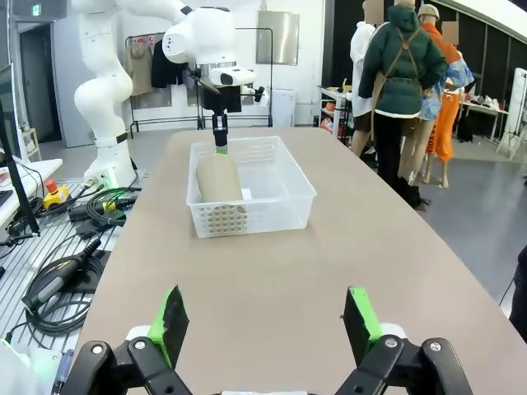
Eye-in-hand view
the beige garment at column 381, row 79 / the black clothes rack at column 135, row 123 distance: 3.264 meters
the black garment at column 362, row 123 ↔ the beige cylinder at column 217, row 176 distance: 2.072 meters
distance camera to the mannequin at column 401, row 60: 1.621 meters
